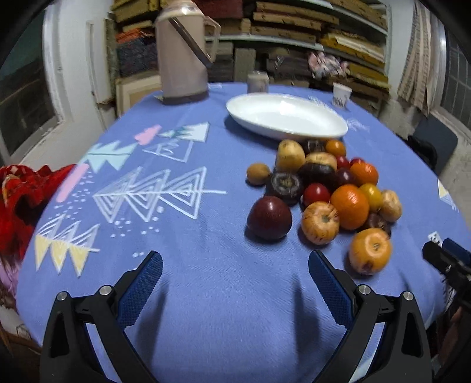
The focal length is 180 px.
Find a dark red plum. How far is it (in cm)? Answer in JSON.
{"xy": [269, 217], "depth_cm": 14.7}
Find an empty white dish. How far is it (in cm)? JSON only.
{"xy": [287, 116], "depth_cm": 38.0}
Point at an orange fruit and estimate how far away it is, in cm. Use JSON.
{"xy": [370, 255], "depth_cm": 11.8}
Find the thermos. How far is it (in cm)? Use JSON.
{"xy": [182, 56], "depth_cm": 37.0}
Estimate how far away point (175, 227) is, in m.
0.176
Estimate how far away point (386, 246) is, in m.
0.117
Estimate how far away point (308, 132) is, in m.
0.325
